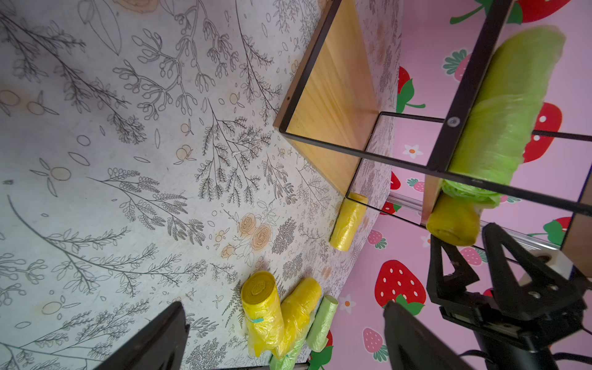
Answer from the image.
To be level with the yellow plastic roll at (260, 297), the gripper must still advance 4.9 inches.
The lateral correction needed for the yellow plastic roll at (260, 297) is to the left.
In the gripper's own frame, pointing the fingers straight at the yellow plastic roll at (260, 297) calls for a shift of 1.5 inches to the left and 6.0 inches down.
